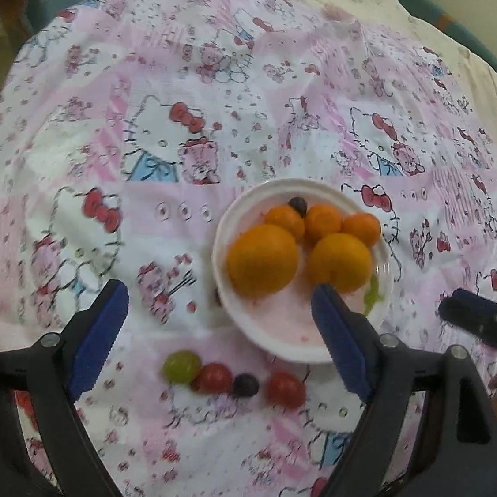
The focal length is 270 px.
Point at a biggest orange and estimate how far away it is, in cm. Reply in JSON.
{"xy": [262, 259], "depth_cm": 21.5}
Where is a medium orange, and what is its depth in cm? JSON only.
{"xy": [363, 225], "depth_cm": 25.3}
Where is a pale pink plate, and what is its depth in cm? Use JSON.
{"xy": [279, 322], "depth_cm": 23.6}
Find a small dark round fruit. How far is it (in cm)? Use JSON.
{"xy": [245, 386], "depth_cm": 19.9}
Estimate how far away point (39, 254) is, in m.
0.21
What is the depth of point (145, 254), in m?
0.23
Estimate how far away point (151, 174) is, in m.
0.28
